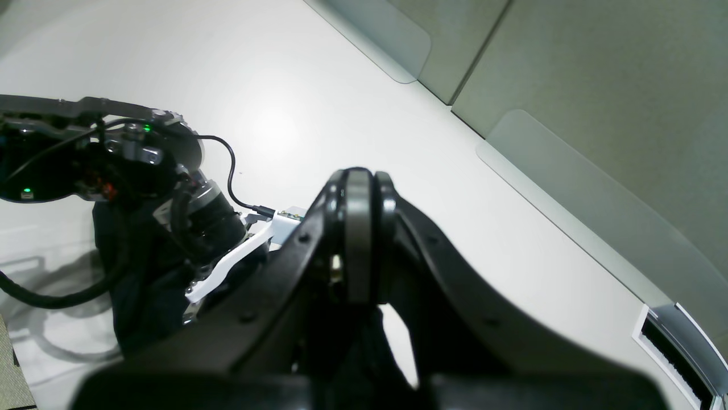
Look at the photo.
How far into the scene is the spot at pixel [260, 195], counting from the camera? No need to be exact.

About 18 inches.

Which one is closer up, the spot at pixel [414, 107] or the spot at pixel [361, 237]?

The spot at pixel [361, 237].

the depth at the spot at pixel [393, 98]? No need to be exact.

About 26 inches.

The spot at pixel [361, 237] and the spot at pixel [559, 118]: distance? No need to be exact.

About 23 inches.

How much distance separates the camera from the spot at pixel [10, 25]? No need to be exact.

About 20 inches.

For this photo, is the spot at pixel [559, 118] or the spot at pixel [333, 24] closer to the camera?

The spot at pixel [559, 118].

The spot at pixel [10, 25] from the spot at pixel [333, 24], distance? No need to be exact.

About 23 inches.

